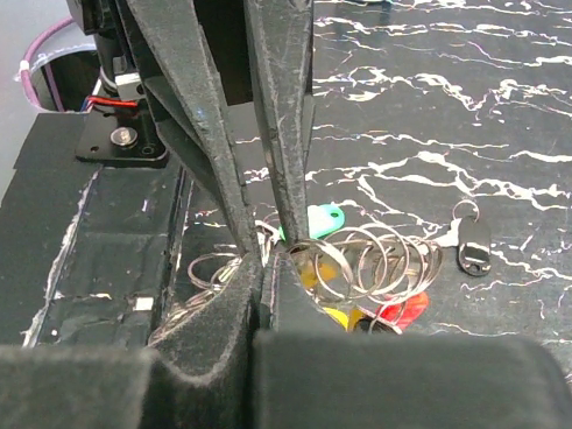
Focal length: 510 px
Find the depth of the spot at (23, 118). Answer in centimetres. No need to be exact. I'd say 41 centimetres.
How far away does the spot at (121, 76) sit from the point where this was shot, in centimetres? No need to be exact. 39 centimetres or so.
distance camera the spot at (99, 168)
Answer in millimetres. Somewhere near 378 millimetres.
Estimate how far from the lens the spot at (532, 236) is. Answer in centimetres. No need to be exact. The depth is 35 centimetres.
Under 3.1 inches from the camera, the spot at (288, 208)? no
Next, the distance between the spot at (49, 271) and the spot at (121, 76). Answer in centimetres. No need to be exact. approx 16 centimetres
